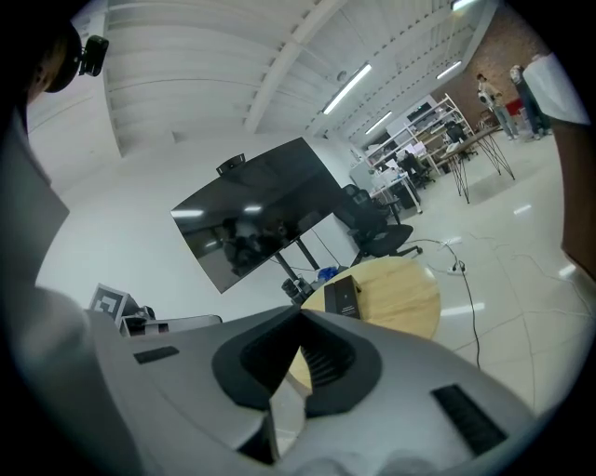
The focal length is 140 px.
1. Give me the depth of point (189, 306).
84 centimeters
2. Judging by depth only, is the table @ (405, 296) nearer to the viewer than the telephone @ (343, 297)?
Yes
3. Which has the larger distance to the camera, point (207, 244) or point (402, 185)?
Point (402, 185)
4. For this image, determine the depth of point (368, 231).
152 centimeters
5. The telephone @ (343, 297) is how far from point (189, 306)?
112 centimeters
6. Report the depth value at point (234, 243).
89 centimeters
7. How far is point (234, 243) from the table @ (405, 296)?
94 centimeters
8. For this image, is point (400, 141) less than 200 centimeters away from the camera?
No
